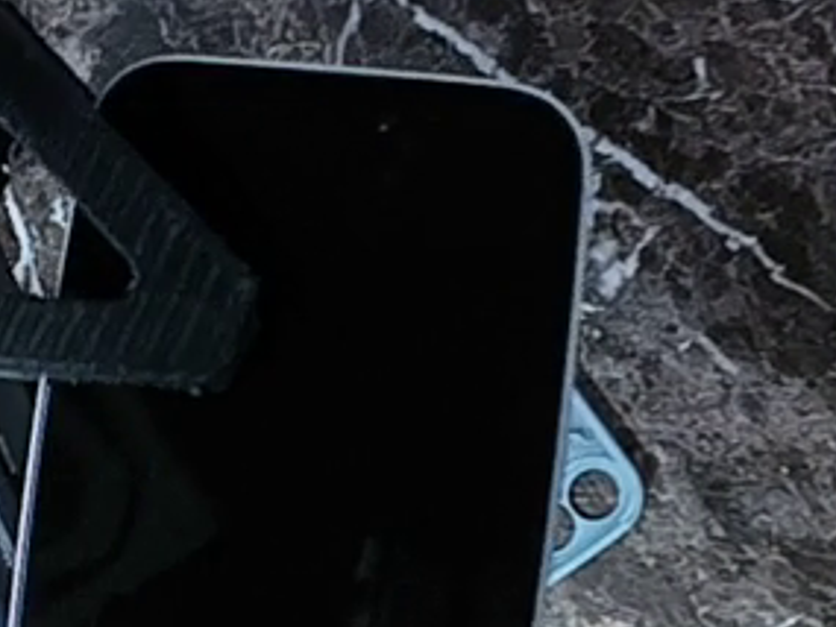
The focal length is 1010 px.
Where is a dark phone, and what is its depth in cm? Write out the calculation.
Location: (274, 610)
Edges: (44, 484), (544, 553)
Size in pixels = sqrt((544 - 44)^2 + (553 - 484)^2) = 505 px
Physical size ≈ 6.8 cm
Distance from the camera = focal length * physical size / size in pixels = 1010 * 6.8 / 505 = 13.6 cm
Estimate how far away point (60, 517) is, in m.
0.132
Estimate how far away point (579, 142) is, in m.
0.133
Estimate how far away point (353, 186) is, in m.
0.136
